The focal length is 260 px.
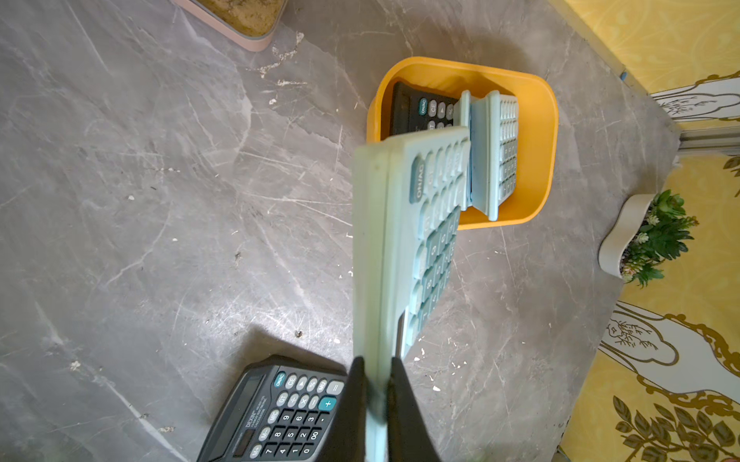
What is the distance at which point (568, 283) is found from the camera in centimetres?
49.4

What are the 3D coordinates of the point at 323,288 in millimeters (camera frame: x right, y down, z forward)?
(-58, 66, 329)

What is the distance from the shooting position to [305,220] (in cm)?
30.5

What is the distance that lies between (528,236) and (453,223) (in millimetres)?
349

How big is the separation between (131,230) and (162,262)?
3.8 cm

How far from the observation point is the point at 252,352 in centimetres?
31.4

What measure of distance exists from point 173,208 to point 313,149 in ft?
0.49

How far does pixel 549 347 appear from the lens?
0.51 meters

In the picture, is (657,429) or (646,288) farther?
(646,288)

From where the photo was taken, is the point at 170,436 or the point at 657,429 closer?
the point at 170,436

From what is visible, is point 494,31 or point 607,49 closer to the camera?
point 494,31

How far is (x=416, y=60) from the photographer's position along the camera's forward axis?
0.803 feet

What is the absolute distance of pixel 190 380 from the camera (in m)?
0.30

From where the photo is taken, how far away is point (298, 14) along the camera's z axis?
26.2 cm

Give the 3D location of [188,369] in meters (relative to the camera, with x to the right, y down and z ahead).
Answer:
(-0.201, 0.144, 0.294)

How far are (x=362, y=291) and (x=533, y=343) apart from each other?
1.800 ft

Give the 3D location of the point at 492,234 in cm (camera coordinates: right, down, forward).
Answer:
(19.3, 0.5, 40.7)

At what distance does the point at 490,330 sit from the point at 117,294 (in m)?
0.50

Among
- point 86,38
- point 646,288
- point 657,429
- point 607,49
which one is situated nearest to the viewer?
point 86,38

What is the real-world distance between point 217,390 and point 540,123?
1.657 ft

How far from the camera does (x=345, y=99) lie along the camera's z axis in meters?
0.29

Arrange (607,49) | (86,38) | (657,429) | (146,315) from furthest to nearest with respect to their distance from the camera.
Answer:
(657,429), (607,49), (146,315), (86,38)

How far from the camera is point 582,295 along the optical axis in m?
0.52
